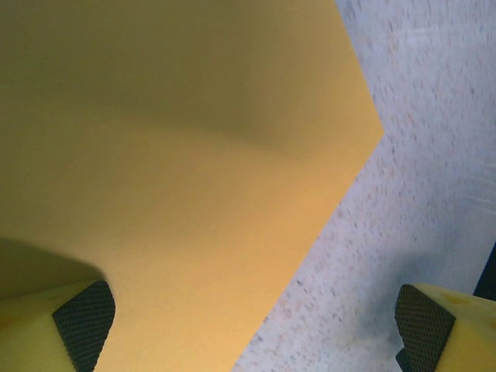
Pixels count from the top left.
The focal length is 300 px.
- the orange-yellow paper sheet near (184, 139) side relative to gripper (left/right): left
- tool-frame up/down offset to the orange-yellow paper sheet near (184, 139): up by 4.1 cm
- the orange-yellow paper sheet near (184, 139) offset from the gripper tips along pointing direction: 2.9 cm
